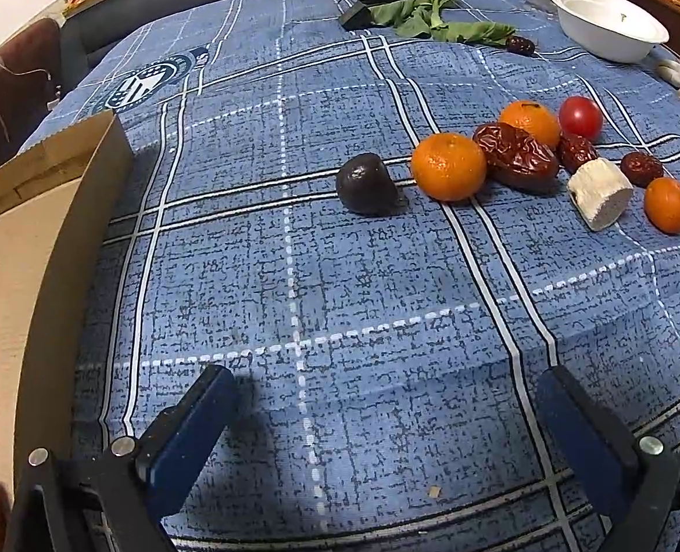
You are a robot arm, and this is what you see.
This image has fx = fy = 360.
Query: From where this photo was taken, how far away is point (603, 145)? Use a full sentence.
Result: Looking through the camera, point (603, 145) is about 16.9 centimetres away.
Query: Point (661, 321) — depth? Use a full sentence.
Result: The estimated depth of point (661, 321) from the camera is 10.4 centimetres.
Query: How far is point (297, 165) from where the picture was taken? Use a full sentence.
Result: The camera is separated from point (297, 165) by 17.8 centimetres.
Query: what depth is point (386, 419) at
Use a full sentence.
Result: The camera sees point (386, 419) at a depth of 10.5 centimetres.
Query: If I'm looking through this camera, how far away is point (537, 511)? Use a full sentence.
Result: The camera's distance to point (537, 511) comes out to 7.9 centimetres.
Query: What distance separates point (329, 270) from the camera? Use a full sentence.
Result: From the viewpoint of this photo, point (329, 270) is 13.9 centimetres away.
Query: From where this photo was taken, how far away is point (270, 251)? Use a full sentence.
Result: The distance from the camera to point (270, 251) is 14.8 centimetres.
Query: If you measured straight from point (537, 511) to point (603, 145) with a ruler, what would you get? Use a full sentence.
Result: The 3D distance between point (537, 511) and point (603, 145) comes to 21.0 centimetres.
